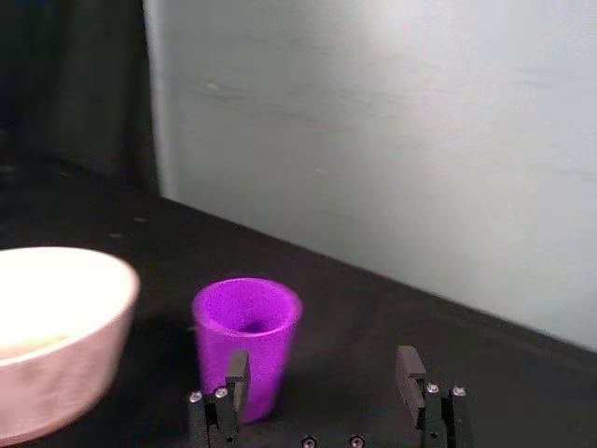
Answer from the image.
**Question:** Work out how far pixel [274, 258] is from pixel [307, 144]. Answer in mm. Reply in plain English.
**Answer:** The distance of pixel [274, 258] from pixel [307, 144] is about 393 mm.

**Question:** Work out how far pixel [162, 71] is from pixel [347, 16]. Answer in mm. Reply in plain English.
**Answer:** The distance of pixel [162, 71] from pixel [347, 16] is about 511 mm.

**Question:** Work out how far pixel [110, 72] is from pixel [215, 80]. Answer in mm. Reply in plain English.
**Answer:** The distance of pixel [110, 72] from pixel [215, 80] is about 255 mm.

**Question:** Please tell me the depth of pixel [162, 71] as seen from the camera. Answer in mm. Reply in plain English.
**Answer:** The distance from the camera to pixel [162, 71] is 947 mm.

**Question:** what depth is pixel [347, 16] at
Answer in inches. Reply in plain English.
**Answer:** Measured from the camera, pixel [347, 16] is 27.4 in away.

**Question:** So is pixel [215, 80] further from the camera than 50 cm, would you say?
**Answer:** yes

